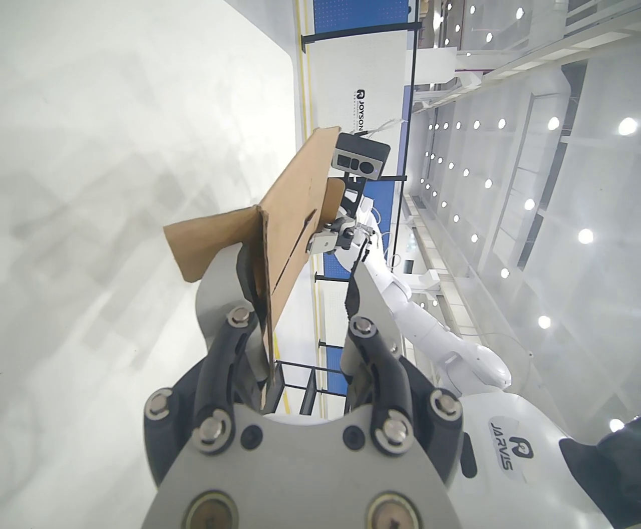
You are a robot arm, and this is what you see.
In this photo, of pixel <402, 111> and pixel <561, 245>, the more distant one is pixel <561, 245>.
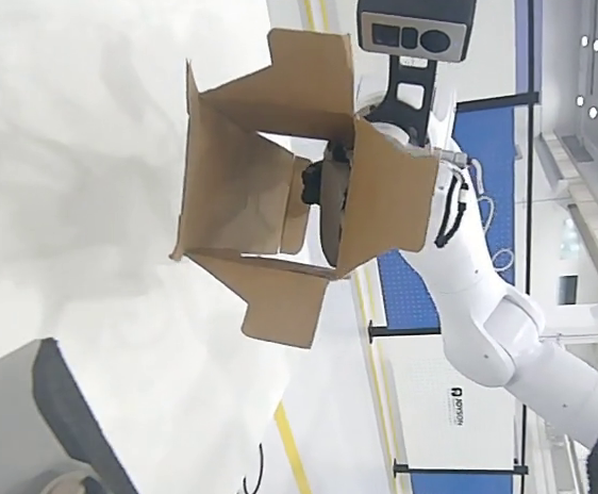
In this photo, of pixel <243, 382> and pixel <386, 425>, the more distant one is pixel <386, 425>.
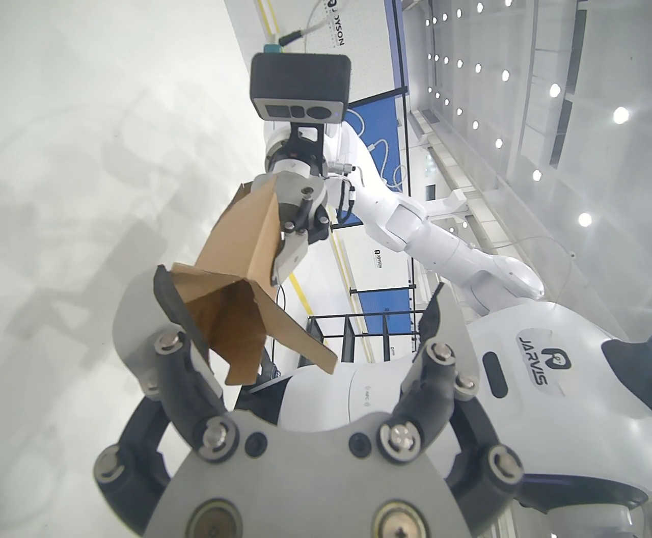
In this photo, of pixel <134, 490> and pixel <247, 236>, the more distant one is pixel <247, 236>.
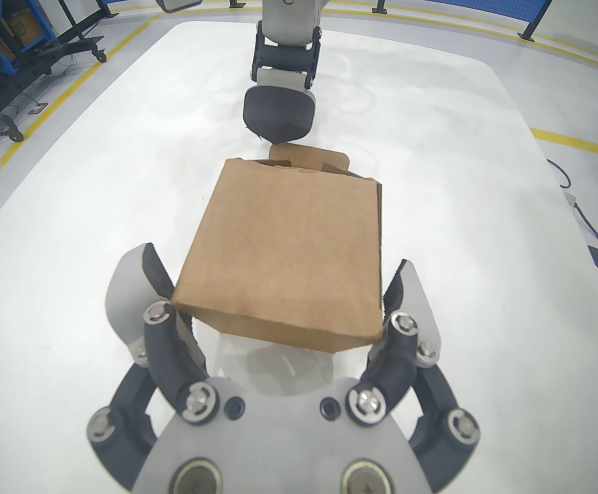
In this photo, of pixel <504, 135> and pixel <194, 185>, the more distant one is pixel <504, 135>.
